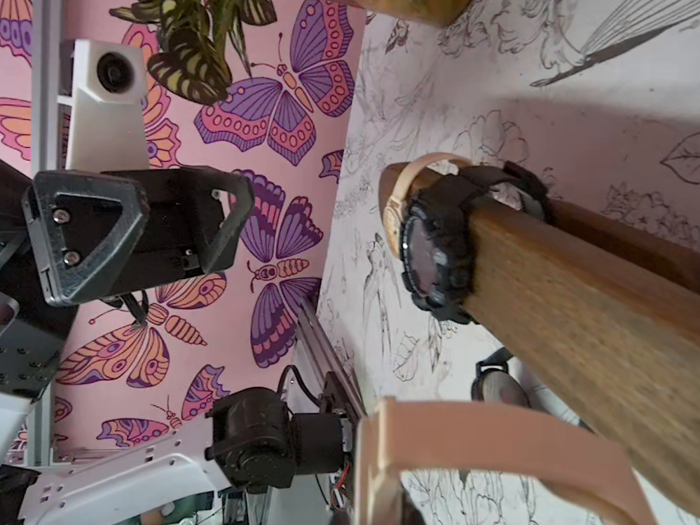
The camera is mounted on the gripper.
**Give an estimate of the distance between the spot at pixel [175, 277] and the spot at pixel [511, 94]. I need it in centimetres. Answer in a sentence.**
A straight line from the spot at pixel [175, 277] to the spot at pixel [511, 94] would be 25.5 centimetres long.

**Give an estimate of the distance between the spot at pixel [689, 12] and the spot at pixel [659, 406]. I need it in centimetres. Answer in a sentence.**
A straight line from the spot at pixel [689, 12] to the spot at pixel [659, 406] would be 18.3 centimetres long.

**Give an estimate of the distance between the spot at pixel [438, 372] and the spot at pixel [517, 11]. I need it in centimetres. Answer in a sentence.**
A straight line from the spot at pixel [438, 372] to the spot at pixel [517, 11] would be 26.2 centimetres long.

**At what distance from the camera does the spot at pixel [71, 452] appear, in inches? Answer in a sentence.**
The spot at pixel [71, 452] has a depth from the camera of 31.6 inches.

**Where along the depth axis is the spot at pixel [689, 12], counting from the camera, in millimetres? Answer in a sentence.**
Measured from the camera, the spot at pixel [689, 12] is 211 millimetres away.

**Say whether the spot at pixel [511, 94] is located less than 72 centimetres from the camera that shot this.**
Yes

